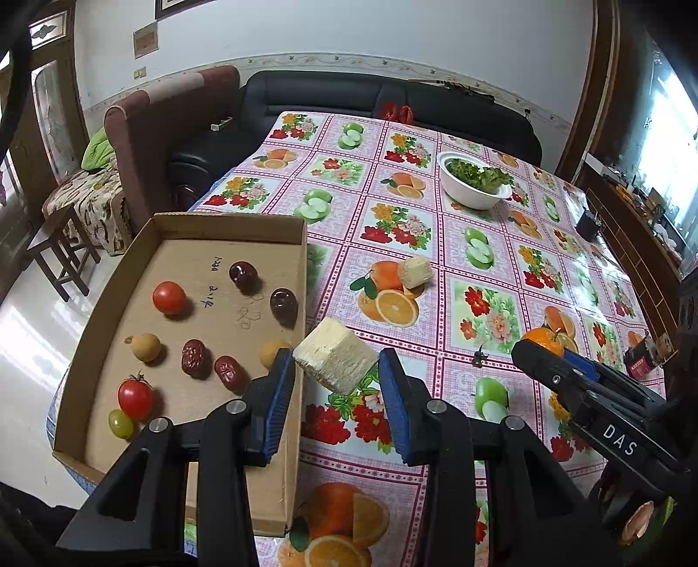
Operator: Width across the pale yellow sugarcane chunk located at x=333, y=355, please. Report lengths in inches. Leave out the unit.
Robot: 1.2
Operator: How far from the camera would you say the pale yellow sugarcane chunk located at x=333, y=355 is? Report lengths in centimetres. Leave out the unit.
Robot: 11.0
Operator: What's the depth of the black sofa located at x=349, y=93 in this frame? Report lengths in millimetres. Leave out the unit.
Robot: 1211
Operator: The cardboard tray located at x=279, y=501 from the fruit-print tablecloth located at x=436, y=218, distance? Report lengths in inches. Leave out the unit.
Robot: 15.9
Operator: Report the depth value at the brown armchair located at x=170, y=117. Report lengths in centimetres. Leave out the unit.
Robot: 95.8
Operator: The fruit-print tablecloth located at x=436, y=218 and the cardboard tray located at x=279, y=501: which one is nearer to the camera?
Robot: cardboard tray
